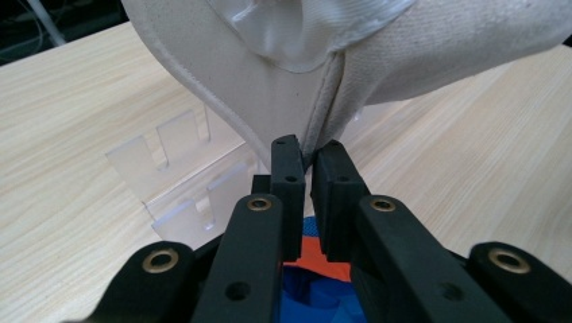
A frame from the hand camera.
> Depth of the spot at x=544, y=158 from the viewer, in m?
Roughly 0.278 meters.
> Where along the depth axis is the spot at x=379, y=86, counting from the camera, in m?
About 0.094 meters.
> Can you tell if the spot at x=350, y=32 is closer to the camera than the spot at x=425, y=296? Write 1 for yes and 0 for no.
0
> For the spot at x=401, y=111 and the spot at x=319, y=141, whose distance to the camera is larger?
The spot at x=401, y=111 sits farther back.
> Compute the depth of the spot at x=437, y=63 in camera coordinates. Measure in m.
Estimated at 0.086 meters.
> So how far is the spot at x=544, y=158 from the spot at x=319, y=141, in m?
It comes to 0.287 meters.
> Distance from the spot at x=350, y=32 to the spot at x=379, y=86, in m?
Estimated: 0.021 meters.
